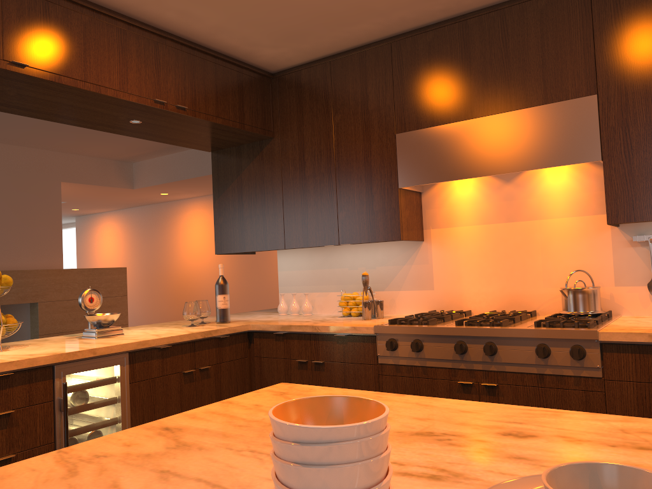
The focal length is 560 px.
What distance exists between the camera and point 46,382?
2430 millimetres

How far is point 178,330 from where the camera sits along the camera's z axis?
327 cm

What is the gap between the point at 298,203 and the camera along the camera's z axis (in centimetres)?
371

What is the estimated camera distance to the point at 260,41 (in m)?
3.34

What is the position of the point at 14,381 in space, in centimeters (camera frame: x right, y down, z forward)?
(-128, 56, 232)

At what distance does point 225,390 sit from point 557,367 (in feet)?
5.98

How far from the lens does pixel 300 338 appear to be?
326 centimetres

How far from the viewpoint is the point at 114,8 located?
285cm

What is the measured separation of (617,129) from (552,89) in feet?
1.22

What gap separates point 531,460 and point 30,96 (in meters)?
2.78

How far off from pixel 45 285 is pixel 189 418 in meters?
6.84

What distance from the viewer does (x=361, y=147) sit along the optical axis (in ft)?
11.3

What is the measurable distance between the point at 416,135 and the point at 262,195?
1.20m

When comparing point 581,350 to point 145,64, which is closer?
point 581,350

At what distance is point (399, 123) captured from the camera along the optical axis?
3.29m

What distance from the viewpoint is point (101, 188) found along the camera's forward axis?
8.39m

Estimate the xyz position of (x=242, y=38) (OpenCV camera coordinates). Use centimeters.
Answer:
(-48, -120, 329)

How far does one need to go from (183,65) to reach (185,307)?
4.66 feet

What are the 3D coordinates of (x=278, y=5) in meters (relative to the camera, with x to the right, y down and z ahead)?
(-0.24, -1.23, 2.90)

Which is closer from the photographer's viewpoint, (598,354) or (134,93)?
(598,354)

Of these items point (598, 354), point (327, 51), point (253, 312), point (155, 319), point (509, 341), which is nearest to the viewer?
point (598, 354)

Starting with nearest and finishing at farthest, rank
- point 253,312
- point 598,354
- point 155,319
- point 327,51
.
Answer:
1. point 598,354
2. point 327,51
3. point 253,312
4. point 155,319

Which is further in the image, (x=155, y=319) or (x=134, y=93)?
(x=155, y=319)
